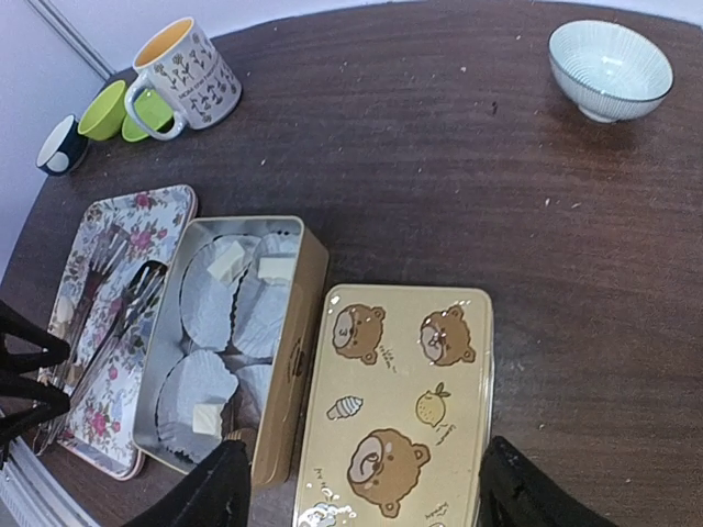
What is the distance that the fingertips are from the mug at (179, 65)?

About 399 mm

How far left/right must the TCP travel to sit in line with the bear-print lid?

25 mm to the right

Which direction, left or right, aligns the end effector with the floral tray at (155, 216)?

Left

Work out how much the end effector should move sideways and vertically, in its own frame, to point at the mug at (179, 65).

190 mm to the left, then 146 mm up

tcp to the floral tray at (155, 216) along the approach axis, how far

About 297 mm

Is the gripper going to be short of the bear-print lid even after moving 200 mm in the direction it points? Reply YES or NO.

NO

